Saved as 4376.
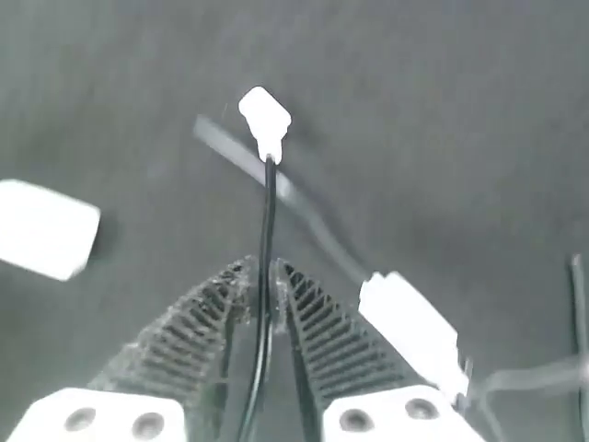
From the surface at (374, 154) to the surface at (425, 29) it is 0.066 meters.
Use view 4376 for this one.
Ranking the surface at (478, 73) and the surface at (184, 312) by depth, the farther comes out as the surface at (478, 73).
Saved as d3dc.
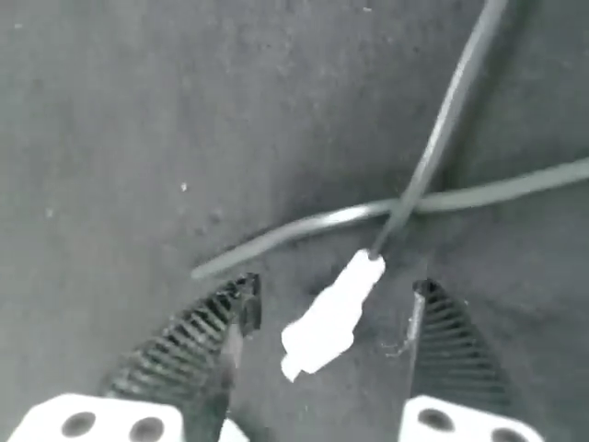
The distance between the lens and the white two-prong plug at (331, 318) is 0.130 meters.
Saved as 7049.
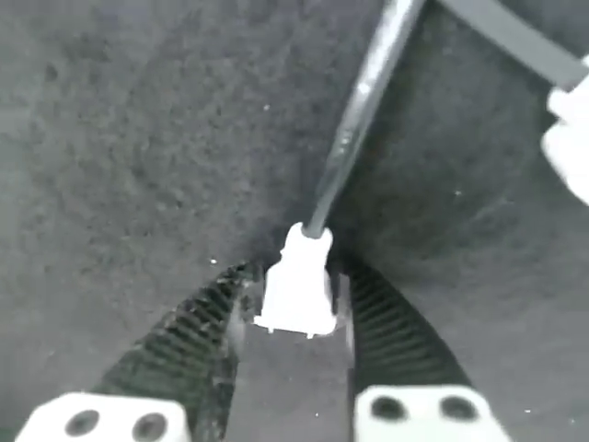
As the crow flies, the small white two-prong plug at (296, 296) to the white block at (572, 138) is 0.074 meters.
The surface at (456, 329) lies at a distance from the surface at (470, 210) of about 0.051 meters.
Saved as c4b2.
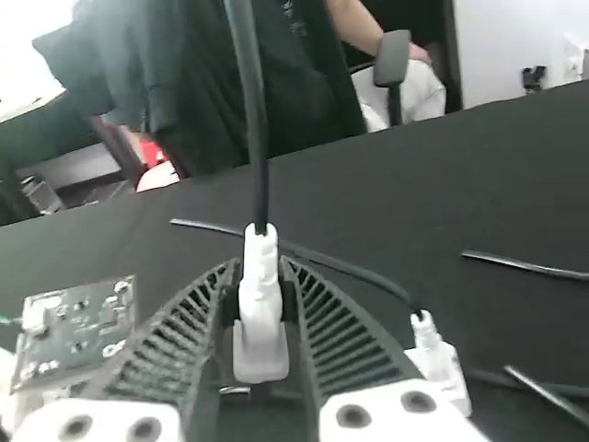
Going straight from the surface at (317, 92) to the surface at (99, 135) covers 1.445 meters.
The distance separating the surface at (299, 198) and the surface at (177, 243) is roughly 0.131 meters.
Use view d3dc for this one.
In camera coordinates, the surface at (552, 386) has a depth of 0.147 meters.
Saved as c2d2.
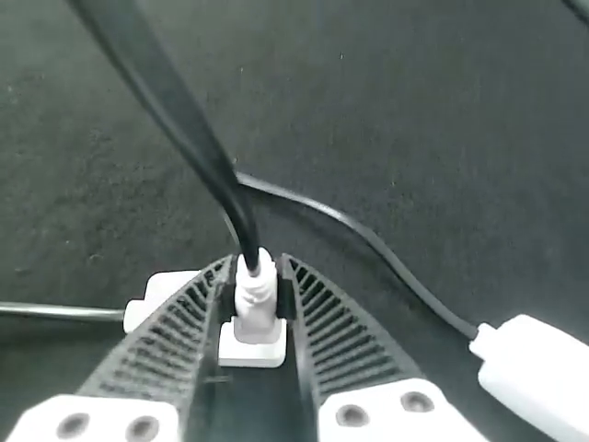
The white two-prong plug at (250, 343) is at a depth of 0.130 meters.
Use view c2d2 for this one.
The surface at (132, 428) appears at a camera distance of 0.071 meters.
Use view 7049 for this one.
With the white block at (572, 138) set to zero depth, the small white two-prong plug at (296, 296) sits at 0.033 meters.
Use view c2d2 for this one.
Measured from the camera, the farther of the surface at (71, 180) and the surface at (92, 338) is the surface at (71, 180).
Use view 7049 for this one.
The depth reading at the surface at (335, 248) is 0.117 meters.
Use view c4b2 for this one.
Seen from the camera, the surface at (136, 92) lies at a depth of 0.544 meters.
